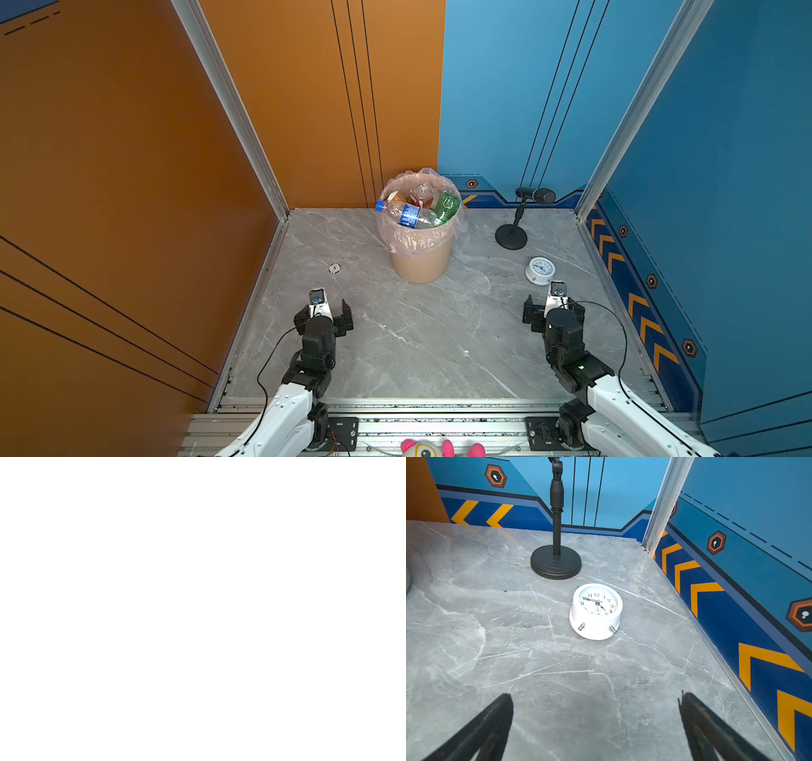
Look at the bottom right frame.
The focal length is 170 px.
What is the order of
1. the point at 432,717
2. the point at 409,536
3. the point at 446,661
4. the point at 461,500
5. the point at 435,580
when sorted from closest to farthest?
the point at 432,717
the point at 446,661
the point at 435,580
the point at 409,536
the point at 461,500

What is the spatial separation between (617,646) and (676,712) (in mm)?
113

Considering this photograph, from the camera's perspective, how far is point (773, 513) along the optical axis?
0.969ft

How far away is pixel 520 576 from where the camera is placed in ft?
1.102

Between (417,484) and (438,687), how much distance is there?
460 millimetres

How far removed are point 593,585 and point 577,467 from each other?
1.065ft

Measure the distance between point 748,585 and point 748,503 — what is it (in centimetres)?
14.2

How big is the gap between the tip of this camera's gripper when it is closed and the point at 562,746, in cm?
13.3

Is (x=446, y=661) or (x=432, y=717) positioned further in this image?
(x=446, y=661)

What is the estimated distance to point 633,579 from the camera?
16.26 inches

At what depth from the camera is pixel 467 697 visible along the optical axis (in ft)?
0.616

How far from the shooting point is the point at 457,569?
1.016 ft

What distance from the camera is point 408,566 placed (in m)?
0.287

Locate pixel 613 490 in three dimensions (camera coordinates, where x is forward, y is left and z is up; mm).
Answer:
(476, -12, 314)

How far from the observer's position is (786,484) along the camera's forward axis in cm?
28.1

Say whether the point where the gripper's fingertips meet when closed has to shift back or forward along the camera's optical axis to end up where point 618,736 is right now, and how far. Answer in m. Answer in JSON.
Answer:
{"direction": "forward", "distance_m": 0.107}

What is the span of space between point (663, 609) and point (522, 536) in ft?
1.304

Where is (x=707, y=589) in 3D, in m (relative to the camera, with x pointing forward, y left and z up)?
(0.412, -0.224, 0.042)

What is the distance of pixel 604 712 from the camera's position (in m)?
0.214

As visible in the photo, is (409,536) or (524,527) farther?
(524,527)

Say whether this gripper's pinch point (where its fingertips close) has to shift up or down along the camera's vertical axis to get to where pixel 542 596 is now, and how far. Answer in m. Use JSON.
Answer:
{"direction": "up", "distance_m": 0.070}

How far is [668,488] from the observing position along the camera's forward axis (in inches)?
19.09

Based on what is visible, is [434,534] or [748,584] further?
[434,534]

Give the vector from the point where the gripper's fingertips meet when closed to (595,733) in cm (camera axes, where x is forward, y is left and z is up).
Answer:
(10.3, 0.8, -8.6)

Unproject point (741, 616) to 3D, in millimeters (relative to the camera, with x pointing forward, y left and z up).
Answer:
(343, -248, -12)

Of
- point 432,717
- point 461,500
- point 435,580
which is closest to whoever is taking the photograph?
point 432,717

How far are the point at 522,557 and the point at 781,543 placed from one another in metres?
0.478
